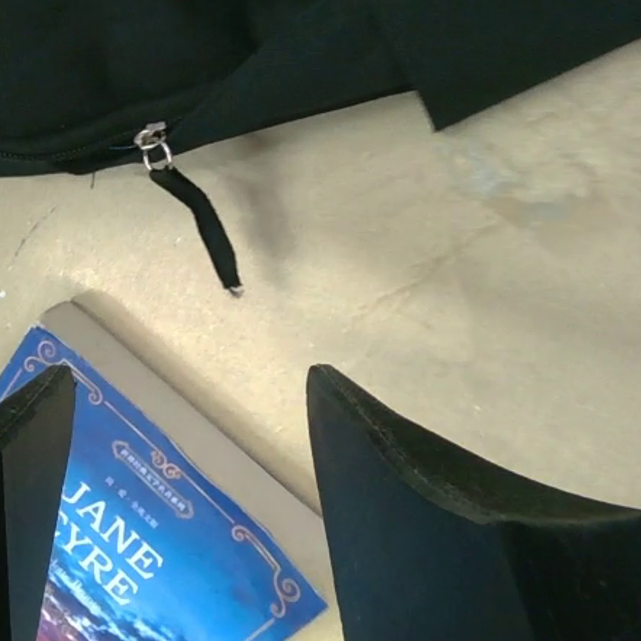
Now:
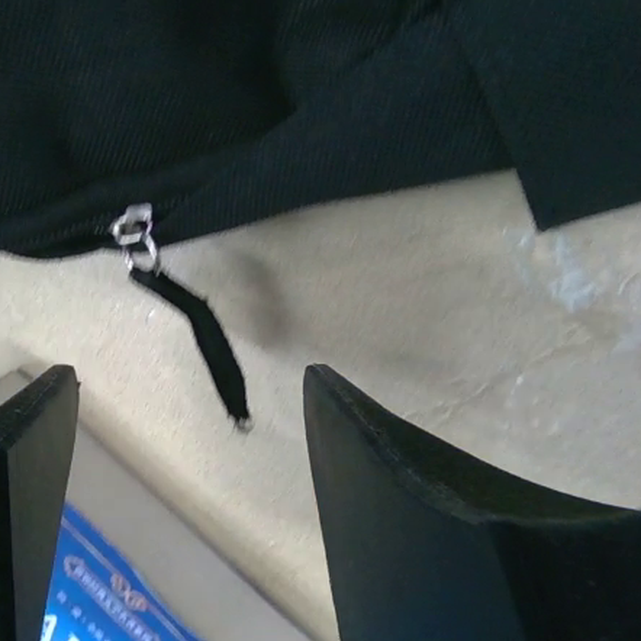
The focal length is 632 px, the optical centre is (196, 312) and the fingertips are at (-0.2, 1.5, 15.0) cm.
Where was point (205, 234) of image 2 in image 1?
[205, 144]
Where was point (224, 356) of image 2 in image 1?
[218, 234]
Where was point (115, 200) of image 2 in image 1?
[139, 119]
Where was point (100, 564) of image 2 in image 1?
[143, 443]
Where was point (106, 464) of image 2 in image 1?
[141, 370]
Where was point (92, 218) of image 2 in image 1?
[123, 132]
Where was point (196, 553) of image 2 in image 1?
[218, 440]
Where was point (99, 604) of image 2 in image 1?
[141, 479]
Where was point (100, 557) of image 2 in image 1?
[143, 436]
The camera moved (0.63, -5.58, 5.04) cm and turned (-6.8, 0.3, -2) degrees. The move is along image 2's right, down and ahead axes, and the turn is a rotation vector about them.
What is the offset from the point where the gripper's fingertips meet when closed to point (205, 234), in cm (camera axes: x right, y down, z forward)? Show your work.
Same point in image 1: (205, 144)
Lens distortion: small
With the camera's turn undone = (205, 144) rotated by (6.8, -0.3, 2) degrees = (209, 61)
Shift in y = 61 − 234 = -173 px
Pixels from centre = 61 − 312 = -251 px
Depth = (focal length × move down − pixels from centre × move ahead) / shift = (632 × (-5.58) − (-251) × 5.04) / (-173) = (-3526.56 − (-1265.04)) / (-173) = -2261.52 / (-173) = 13.1 cm
Right of the camera = (x − centre x) × depth / focal length = (205 − 196) × 13.1 / 632 = 0.2 cm
Down from the camera = (y − centre y) × depth / focal length = (234 − 312) × 13.1 / 632 = -1.6 cm
Offset = (right, down, depth) − fingertips = (0.2, -1.6, 13.1) − (-0.2, 1.5, 15.0) = (0.4, -3.1, -1.9) cm
Is that point where the fingertips would close? no
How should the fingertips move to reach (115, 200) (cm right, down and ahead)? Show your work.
Same point in image 1: (139, 119)
Lens distortion: small
With the camera's turn undone = (139, 119) rotated by (6.8, -0.3, 2) degrees = (141, 31)
Shift in y = 31 − 200 = -169 px
Pixels from centre = 31 − 312 = -281 px
Depth = (focal length × move down − pixels from centre × move ahead) / shift = (632 × (-5.58) − (-281) × 5.04) / (-169) = (-3526.56 − (-1416.24)) / (-169) = -2110.32 / (-169) = 12.5 cm
Right of the camera = (x − centre x) × depth / focal length = (115 − 196) × 12.5 / 632 = -1.6 cm
Down from the camera = (y − centre y) × depth / focal length = (200 − 312) × 12.5 / 632 = -2.2 cm
Offset = (right, down, depth) − fingertips = (-1.6, -2.2, 12.5) − (-0.2, 1.5, 15.0) = (-1.4, -3.7, -2.5) cm
Is that point where the fingertips would close? no
